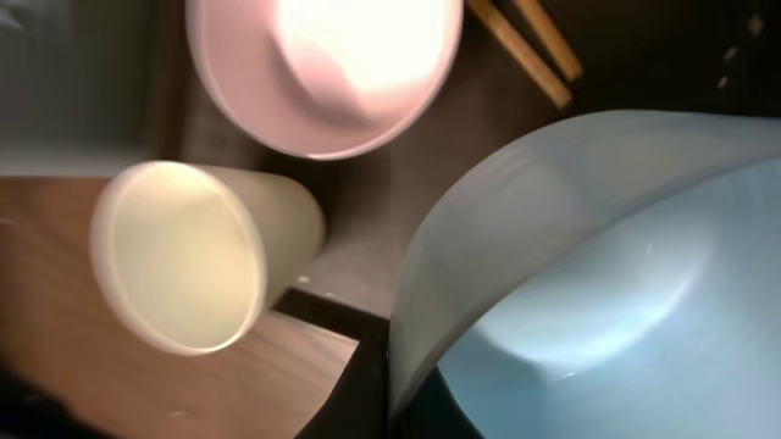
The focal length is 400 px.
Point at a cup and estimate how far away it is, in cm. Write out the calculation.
Location: (164, 233)
Endpoints: (191, 354), (215, 168)
Apparent span = sqrt((215 - 191)^2 + (354 - 168)^2) = 188 px
Real span: about 7.6 cm
Depth = focal length * real span / apparent span = 400 * 7.6 / 188 = 16.2 cm
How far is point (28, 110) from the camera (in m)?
0.18
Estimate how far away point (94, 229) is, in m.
0.27
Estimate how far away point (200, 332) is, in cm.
16.4
